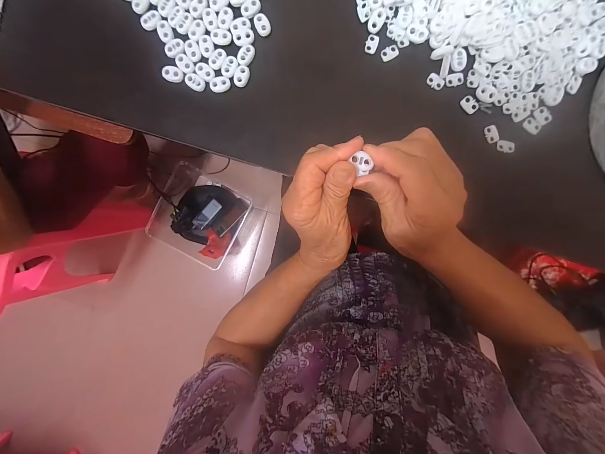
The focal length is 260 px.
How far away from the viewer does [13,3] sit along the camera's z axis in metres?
0.309

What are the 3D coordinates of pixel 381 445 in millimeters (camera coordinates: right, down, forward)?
(56, 154, 180)

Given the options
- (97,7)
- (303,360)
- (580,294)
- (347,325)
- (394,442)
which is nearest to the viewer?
(394,442)

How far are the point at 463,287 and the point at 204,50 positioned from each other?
36.9 cm

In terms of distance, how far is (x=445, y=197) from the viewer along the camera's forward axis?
0.183m

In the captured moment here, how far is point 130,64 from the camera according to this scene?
0.458m

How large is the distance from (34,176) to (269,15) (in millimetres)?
649

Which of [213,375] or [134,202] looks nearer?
[213,375]

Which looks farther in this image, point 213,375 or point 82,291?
point 82,291

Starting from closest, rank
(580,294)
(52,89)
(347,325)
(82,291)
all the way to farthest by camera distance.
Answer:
(347,325) < (52,89) < (580,294) < (82,291)

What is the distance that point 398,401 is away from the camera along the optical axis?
212mm

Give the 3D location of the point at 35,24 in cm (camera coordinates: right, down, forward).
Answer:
(-34.7, -26.4, 33.2)

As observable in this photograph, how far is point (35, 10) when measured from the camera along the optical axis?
33.1 cm

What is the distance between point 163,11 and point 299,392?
0.415 meters

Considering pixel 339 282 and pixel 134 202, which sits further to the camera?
pixel 134 202

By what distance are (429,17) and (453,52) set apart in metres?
0.044

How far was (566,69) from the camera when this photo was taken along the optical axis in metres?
0.272

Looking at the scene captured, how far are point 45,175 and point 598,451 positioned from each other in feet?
3.127

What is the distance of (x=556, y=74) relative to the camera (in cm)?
27.3

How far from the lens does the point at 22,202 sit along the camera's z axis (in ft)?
1.791

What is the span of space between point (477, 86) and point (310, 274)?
0.895 ft

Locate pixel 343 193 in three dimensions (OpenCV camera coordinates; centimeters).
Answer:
(3.4, -2.8, 21.1)

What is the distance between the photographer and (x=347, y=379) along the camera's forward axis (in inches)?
9.43
